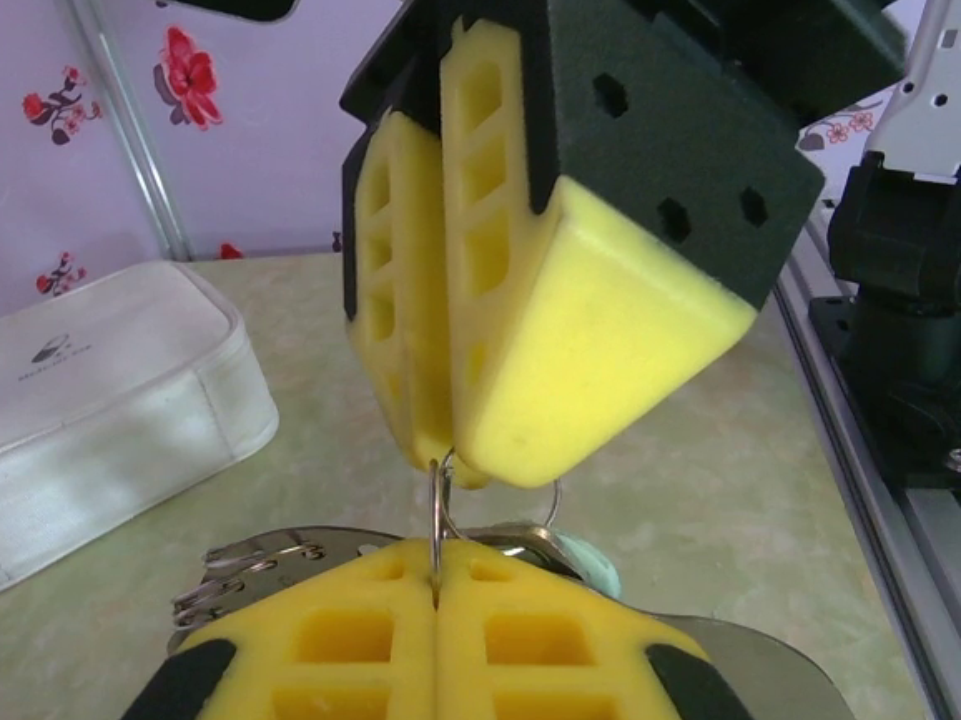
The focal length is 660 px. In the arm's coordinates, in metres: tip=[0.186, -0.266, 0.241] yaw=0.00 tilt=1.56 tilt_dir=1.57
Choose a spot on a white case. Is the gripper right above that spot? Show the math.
White case: at (50, 421)
Going straight down, the gripper lands: below the picture
Error right in the picture ≈ -0.277 m
Error up in the picture ≈ 0.254 m
Picture right, in the arm's axes = (cos(yaw), sin(yaw)) = (cos(0.00), sin(0.00)) = (1.000, 0.000)
Picture up, in the arm's axes = (-sin(yaw), cos(yaw)) = (0.000, 1.000)
Move = error right × picture right + error up × picture up = -0.277 × (1.000, 0.000) + 0.254 × (0.000, 1.000) = (-0.277, 0.254) m
Target = tip + move = (0.186, -0.266) + (-0.277, 0.254) = (-0.091, -0.012) m
Distance to move = √((-0.277)² + 0.254²) = 0.376 m
Lined up (within 0.02 m)? 0.376 ≥ 0.02, so no
